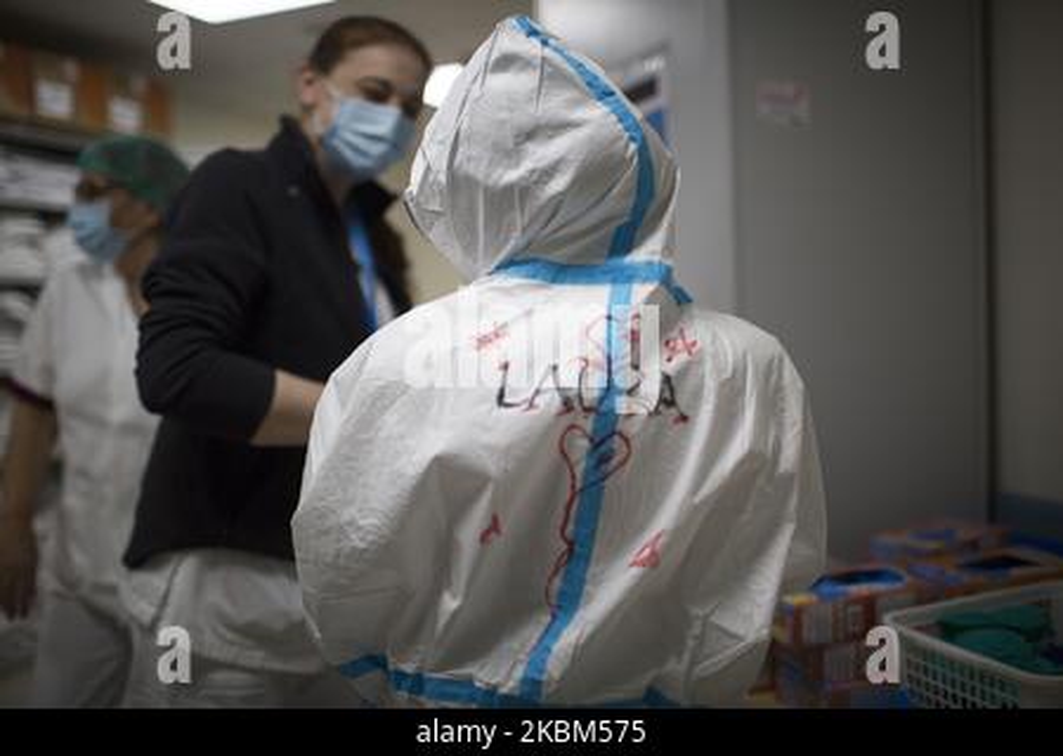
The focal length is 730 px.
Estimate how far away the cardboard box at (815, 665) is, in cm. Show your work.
Edge pixels: (774, 657), (871, 651)
Real size ≈ 12.1 cm
Apparent size = √((871 − 774)² + (657 − 651)²) = 97 px
Distance = focal length × real size / apparent size = 730 × 12.1 / 97 = 91.1 cm
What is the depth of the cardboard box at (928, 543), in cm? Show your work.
Edge pixels: (868, 549), (1004, 530)
Real size ≈ 18.7 cm
Apparent size = √((1004 − 868)² + (549 − 530)²) = 137 px
Distance = focal length × real size / apparent size = 730 × 18.7 / 137 = 99.6 cm
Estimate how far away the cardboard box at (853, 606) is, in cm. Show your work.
Edge pixels: (773, 628), (917, 588)
Real size ≈ 19.1 cm
Apparent size = √((917 − 773)² + (628 − 588)²) = 149 px
Distance = focal length × real size / apparent size = 730 × 19.1 / 149 = 93.6 cm
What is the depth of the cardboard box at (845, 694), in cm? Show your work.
Edge pixels: (777, 683), (910, 707)
Real size ≈ 16.5 cm
Apparent size = √((910 − 777)² + (707 − 683)²) = 135 px
Distance = focal length × real size / apparent size = 730 × 16.5 / 135 = 89.2 cm
